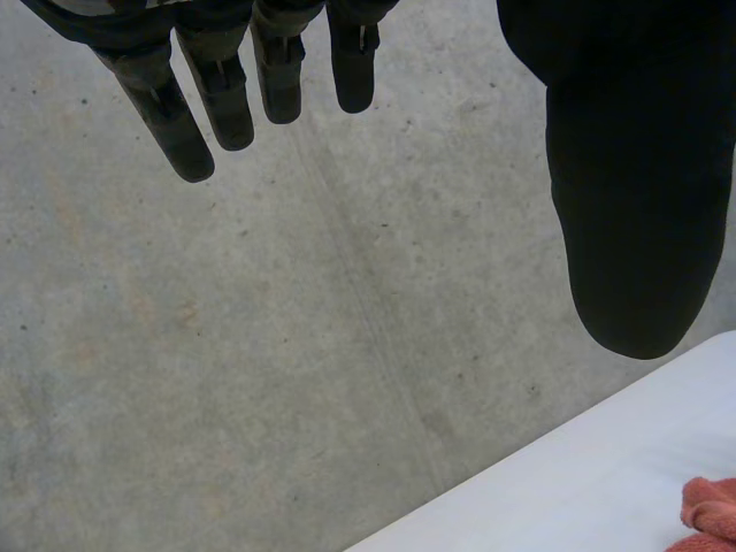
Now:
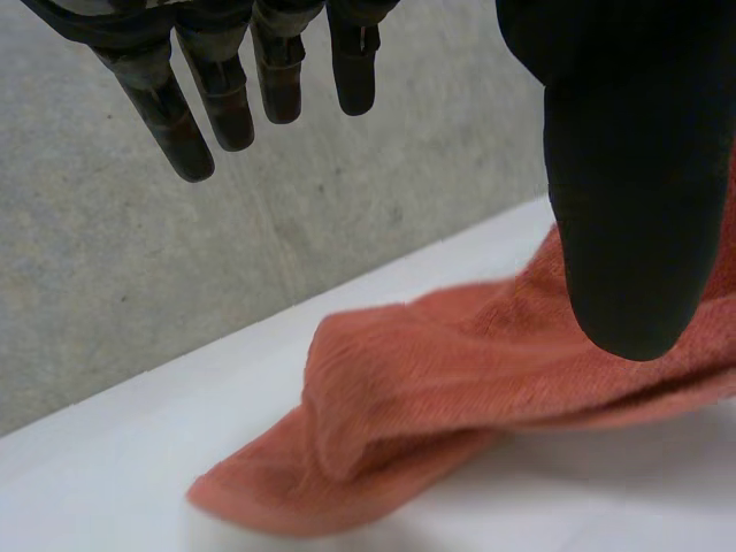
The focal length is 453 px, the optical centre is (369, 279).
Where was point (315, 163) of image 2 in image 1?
[454, 354]
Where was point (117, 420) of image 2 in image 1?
out of view
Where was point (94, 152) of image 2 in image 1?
[273, 372]
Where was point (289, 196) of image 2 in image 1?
[432, 388]
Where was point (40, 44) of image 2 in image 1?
[238, 292]
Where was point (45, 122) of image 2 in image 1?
[238, 353]
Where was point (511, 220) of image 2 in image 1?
[658, 391]
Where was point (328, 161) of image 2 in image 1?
[466, 350]
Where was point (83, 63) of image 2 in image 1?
[266, 301]
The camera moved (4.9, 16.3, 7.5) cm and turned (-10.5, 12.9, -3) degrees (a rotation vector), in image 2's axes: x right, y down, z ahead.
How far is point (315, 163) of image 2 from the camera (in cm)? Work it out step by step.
Same point in image 1: (454, 354)
Lens distortion: small
Without the rotation = (454, 354) rotated by (10.5, -12.9, 3) degrees = (349, 271)
Disparity in y = 271 − 163 = 108 px
Pixels from centre = 271 − 279 = -8 px
Depth = (focal length × move down − pixels from centre × move ahead) ÷ disparity = (453 × 16.3 − (-8) × 7.5) ÷ 108 = (7383.9 − (-60)) ÷ 108 = 7443.9 ÷ 108 = 68.9 cm
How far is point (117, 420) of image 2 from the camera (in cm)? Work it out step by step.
Same point in image 1: out of view, so can't triangulate
Depth by eye ≈ 46.2 cm
